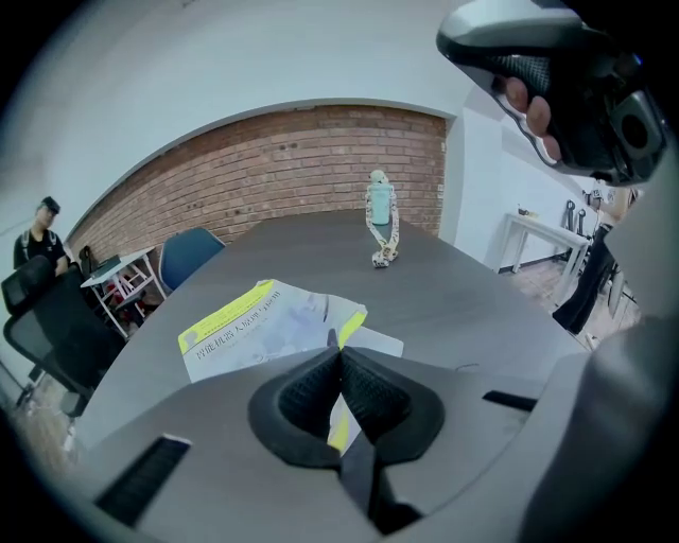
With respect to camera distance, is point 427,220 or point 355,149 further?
point 427,220

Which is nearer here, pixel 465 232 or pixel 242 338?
pixel 242 338

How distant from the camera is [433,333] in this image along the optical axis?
196mm

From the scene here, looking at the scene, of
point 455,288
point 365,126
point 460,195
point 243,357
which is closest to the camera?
point 243,357

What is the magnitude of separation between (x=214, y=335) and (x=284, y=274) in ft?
0.672

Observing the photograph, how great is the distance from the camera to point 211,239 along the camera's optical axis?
937 millimetres

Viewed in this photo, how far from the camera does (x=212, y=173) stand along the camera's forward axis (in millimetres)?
895

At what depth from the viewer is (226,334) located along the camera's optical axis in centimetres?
19.6

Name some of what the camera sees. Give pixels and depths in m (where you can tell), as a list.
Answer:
- cover (341,426)
- dark table (467,297): 0.249 m
- lanyard (387,251): 0.375 m
- book (265,325): 0.214 m

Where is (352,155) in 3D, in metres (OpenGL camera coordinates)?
(0.093, 0.782, -0.970)

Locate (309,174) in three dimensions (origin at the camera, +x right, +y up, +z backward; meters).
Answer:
(-0.204, 0.651, -1.004)

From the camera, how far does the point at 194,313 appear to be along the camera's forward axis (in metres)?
0.255

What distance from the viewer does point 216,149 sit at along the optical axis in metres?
0.817

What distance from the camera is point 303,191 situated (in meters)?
1.056

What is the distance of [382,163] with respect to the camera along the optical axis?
3.323 ft

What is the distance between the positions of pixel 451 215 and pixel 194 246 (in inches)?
74.70

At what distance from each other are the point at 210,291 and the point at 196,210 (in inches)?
46.60

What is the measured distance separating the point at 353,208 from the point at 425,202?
0.606 metres
